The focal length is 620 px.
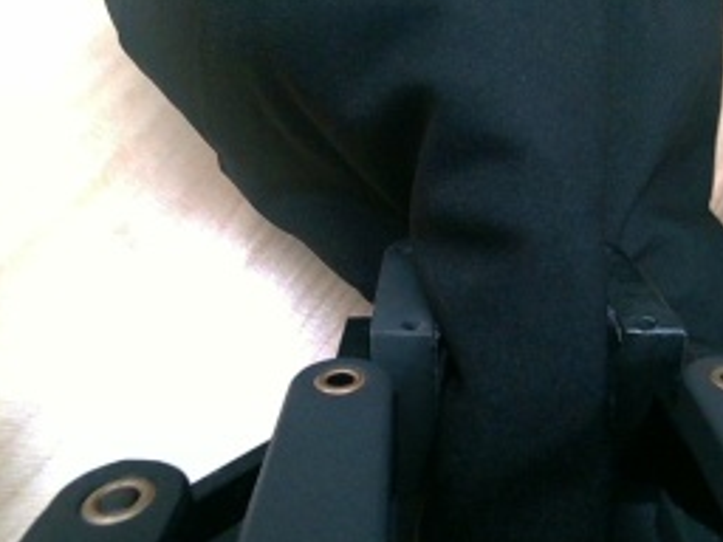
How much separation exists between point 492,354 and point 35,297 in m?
0.113

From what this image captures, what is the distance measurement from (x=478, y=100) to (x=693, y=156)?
0.262ft

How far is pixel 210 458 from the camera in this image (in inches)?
5.38

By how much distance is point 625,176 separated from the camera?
0.335ft

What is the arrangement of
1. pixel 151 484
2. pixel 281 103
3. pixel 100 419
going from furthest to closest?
pixel 100 419 > pixel 281 103 > pixel 151 484

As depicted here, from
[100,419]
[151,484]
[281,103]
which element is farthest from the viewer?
[100,419]

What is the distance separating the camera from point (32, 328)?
0.143m

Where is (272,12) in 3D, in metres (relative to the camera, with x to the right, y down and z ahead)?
(-0.012, -0.035, 0.084)

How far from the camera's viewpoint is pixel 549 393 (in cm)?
7.3

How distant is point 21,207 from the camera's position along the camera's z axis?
0.494 feet

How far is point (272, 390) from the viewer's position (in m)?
0.142

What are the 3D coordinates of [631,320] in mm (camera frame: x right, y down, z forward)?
(34, 6, 75)

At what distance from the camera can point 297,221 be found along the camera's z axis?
13.0 cm

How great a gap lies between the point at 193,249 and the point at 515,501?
0.101 metres

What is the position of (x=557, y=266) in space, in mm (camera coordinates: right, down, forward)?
(24, -1, 72)

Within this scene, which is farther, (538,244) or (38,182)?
(38,182)

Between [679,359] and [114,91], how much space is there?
0.144 meters

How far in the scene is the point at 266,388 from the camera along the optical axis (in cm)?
14.2

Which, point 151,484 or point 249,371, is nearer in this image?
point 151,484

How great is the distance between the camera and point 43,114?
0.158m

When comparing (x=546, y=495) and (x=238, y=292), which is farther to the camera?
(x=238, y=292)

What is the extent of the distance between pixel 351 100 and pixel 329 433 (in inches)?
1.74

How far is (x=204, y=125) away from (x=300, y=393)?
0.074m
